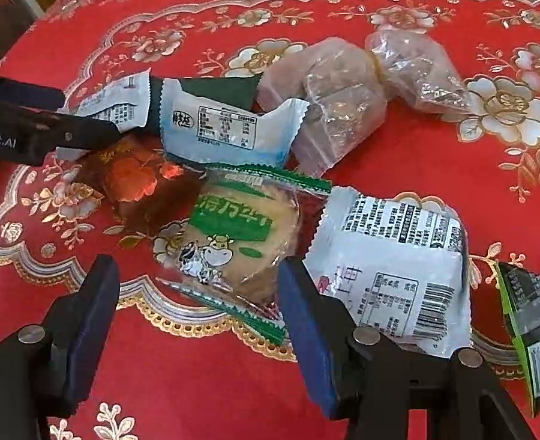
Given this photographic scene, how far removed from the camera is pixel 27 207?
0.22 meters

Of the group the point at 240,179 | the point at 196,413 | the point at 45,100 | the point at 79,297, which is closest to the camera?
the point at 79,297

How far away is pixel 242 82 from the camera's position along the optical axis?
219 mm

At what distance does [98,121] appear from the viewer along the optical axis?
0.627ft

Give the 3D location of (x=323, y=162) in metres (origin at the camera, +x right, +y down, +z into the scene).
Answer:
(0.023, -0.024, 0.158)

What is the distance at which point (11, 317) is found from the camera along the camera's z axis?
18.0 centimetres

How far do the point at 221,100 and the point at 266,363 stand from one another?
0.495ft

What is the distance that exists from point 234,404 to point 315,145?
0.12 meters

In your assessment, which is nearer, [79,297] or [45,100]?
[79,297]

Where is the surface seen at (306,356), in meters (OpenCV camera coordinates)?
(0.011, 0.035, 0.092)

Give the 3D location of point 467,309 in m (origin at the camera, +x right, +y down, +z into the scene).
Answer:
(0.074, 0.034, 0.120)

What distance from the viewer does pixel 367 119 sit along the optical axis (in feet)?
0.53

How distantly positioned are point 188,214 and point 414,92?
0.13 metres

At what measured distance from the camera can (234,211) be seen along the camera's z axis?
6.23 inches

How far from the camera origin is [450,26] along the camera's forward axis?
217 millimetres

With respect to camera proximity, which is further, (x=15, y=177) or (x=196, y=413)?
(x=15, y=177)

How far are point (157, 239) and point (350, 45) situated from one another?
14.2 centimetres

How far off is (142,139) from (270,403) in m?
0.16

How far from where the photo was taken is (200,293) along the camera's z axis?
156 millimetres

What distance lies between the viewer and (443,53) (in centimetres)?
16.7

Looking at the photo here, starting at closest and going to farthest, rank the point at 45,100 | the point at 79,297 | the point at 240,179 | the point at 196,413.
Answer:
the point at 79,297, the point at 196,413, the point at 240,179, the point at 45,100

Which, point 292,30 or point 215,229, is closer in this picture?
point 215,229

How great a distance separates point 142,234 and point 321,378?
0.460 ft
